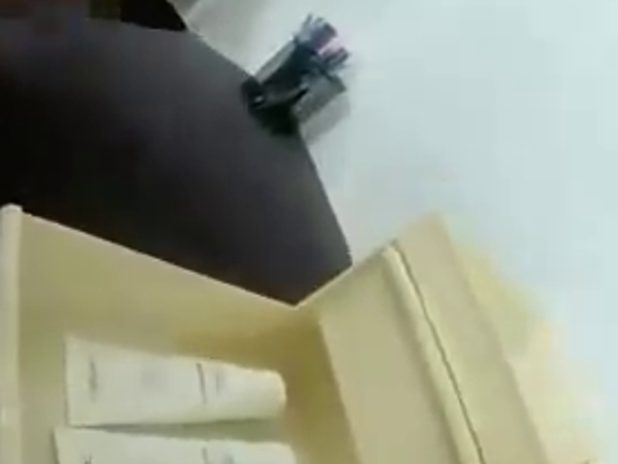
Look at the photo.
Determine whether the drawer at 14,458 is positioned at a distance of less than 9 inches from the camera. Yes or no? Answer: yes
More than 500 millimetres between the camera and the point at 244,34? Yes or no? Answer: yes
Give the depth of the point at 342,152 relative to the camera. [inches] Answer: Looks like 23.6 inches.
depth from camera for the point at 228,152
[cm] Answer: The camera is 44.4 centimetres from the point at 228,152.
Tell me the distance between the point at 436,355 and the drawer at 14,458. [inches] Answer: Somewhere around 6.6 inches.
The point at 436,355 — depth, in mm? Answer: Estimated at 196 millimetres.
